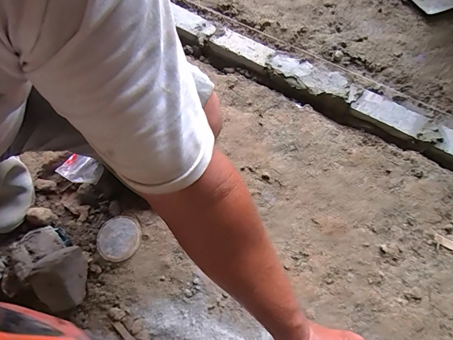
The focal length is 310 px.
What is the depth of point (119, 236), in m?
0.671
